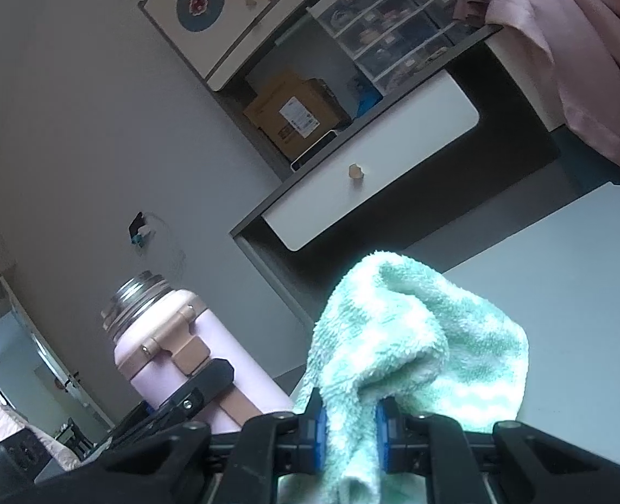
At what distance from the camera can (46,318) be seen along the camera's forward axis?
3228 mm

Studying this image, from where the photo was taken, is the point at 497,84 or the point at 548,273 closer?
the point at 548,273

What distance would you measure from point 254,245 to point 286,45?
2.630 ft

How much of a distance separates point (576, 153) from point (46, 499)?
0.857 m

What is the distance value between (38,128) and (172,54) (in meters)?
1.390

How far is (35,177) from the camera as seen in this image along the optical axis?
96.60 inches

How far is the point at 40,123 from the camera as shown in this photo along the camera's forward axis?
2208 mm

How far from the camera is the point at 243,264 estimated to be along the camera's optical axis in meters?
1.948

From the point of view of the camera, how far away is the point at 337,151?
863mm

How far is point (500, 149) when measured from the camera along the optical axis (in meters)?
1.199

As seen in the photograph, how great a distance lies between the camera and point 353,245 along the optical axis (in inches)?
59.34

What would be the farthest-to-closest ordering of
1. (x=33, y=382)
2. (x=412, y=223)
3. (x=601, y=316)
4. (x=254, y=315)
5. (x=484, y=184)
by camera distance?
1. (x=33, y=382)
2. (x=254, y=315)
3. (x=412, y=223)
4. (x=484, y=184)
5. (x=601, y=316)

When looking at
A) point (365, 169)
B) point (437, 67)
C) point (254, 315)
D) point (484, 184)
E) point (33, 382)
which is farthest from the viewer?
point (33, 382)

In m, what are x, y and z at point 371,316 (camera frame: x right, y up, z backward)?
(0.018, -0.019, -0.116)

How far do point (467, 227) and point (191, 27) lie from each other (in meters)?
1.271

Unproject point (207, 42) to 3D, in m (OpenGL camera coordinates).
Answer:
(-0.383, 0.766, -1.290)

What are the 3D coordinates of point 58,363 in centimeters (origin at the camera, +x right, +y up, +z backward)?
(-251.6, -100.4, -330.2)

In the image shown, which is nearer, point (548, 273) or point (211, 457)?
point (211, 457)

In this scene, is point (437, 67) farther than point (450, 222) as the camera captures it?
No

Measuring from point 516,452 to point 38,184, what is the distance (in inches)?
127.02

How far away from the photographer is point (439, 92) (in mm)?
723

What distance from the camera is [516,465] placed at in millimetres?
62

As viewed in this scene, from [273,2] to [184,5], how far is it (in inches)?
15.96
